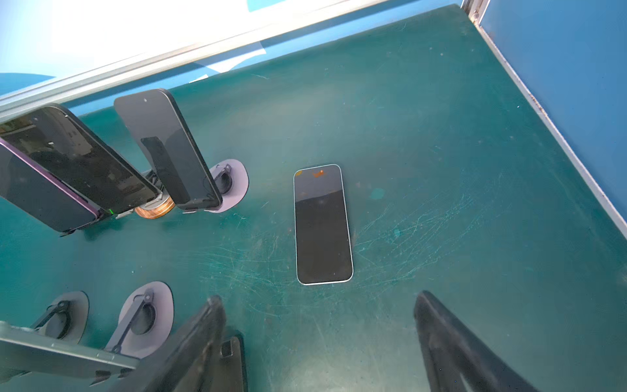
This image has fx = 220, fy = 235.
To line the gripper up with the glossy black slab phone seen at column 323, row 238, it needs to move 0.5 inches to the right.
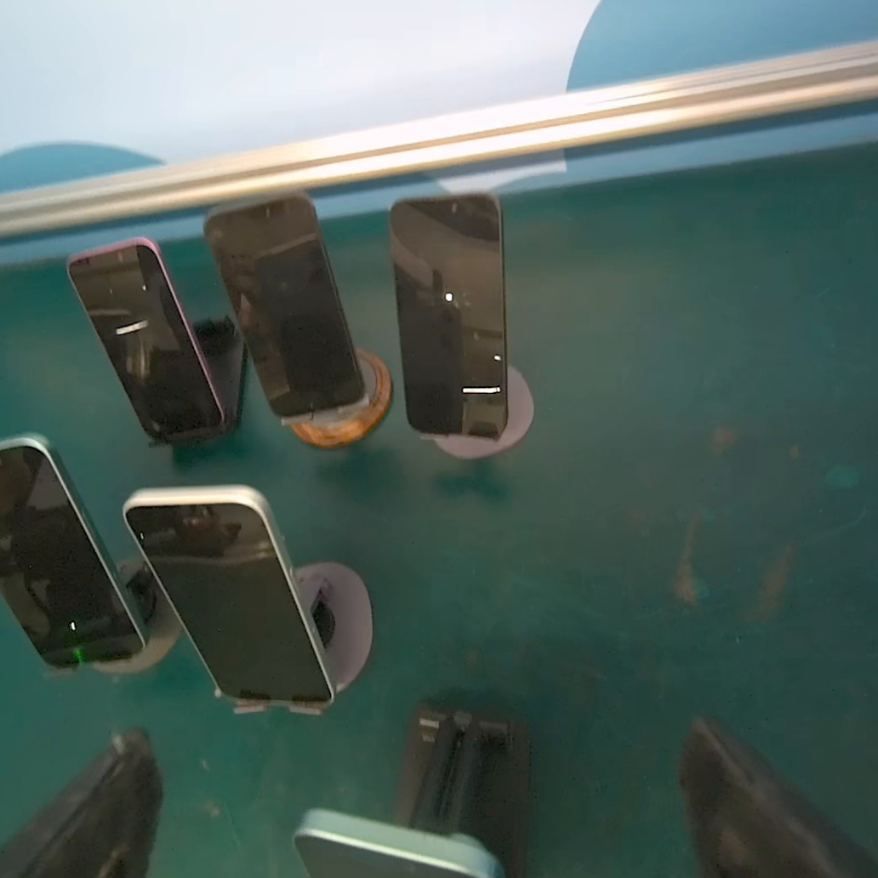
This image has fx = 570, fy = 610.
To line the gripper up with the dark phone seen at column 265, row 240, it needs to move 3.5 inches to the left.
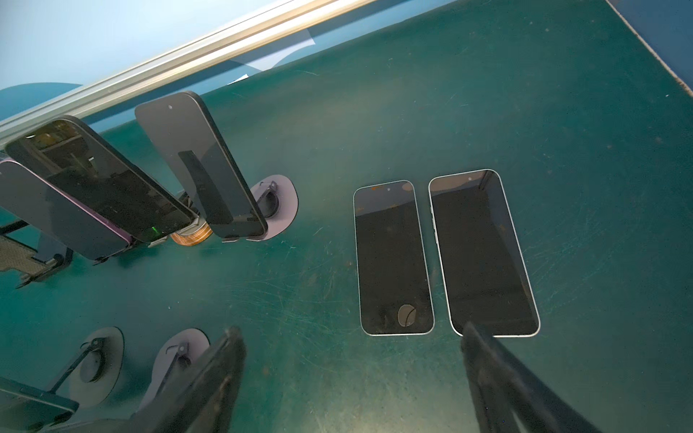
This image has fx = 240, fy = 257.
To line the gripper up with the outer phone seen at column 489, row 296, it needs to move 5.2 inches to the right.
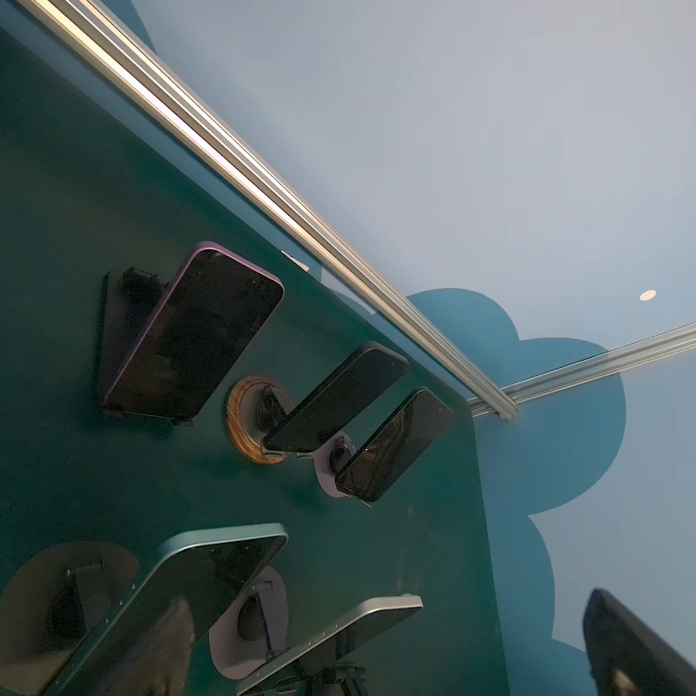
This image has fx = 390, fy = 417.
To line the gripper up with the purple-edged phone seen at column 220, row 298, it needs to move 4.5 inches to the left.
